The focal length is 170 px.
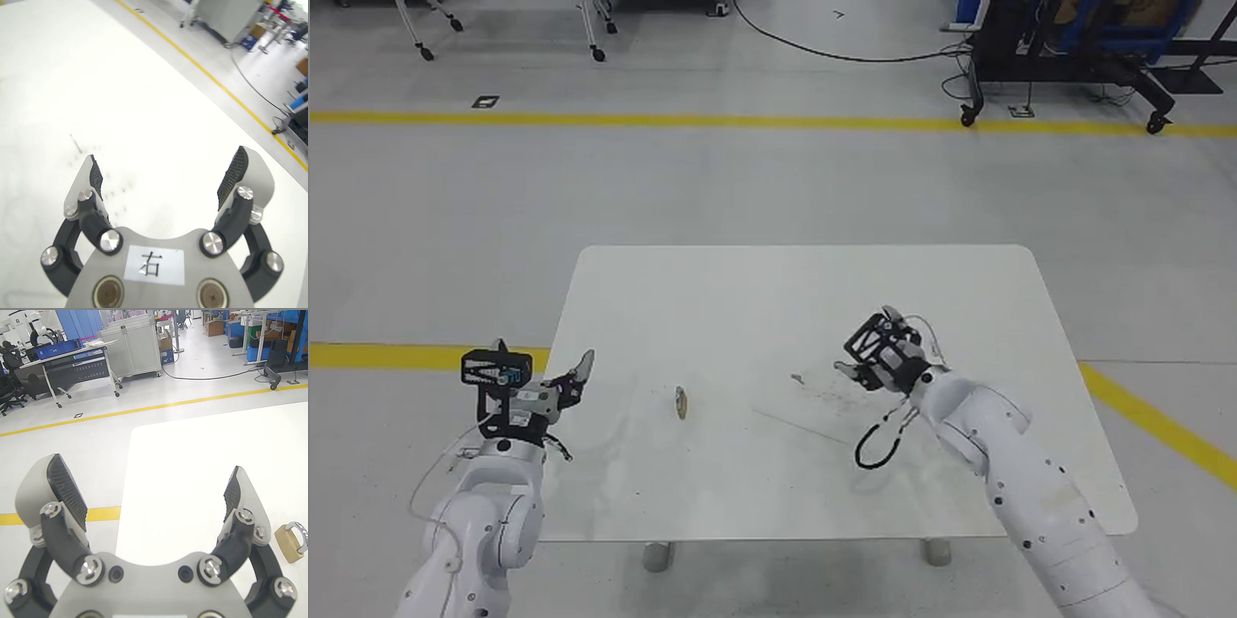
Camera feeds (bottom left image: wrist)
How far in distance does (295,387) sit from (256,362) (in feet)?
3.046

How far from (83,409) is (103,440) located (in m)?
1.003

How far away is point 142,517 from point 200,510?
0.110 metres

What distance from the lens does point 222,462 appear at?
0.366m

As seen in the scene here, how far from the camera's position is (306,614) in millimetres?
182

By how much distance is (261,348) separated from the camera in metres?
2.312

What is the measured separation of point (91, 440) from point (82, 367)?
4.905ft

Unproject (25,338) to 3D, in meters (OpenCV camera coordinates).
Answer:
(-2.388, -2.325, 2.802)

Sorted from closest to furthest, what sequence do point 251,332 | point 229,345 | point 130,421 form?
point 130,421
point 251,332
point 229,345

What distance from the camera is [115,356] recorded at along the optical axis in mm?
2712

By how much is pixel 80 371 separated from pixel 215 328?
452.2cm

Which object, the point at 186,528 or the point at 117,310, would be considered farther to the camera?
the point at 117,310

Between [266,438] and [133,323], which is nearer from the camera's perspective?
[266,438]

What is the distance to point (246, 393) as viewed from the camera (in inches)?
75.84

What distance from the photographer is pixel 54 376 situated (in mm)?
2601

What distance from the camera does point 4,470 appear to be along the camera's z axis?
1740mm

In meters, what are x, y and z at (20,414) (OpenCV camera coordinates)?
(-2.408, -0.888, 2.868)

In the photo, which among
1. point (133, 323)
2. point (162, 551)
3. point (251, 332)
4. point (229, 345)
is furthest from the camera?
point (229, 345)

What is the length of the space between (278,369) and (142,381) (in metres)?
1.975

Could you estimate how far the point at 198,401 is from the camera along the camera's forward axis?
199.9cm

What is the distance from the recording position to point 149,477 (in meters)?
0.375

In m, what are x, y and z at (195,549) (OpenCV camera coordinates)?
(0.065, 0.136, 0.262)

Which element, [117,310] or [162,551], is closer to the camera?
[162,551]
